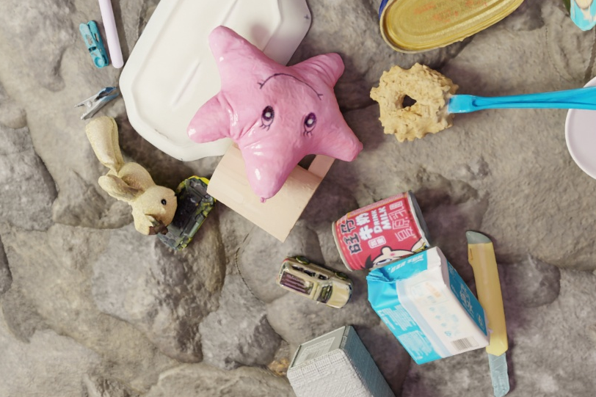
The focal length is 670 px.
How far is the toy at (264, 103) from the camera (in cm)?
70.2
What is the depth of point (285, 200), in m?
0.710
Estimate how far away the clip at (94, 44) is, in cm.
78.4
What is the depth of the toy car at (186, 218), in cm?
80.5
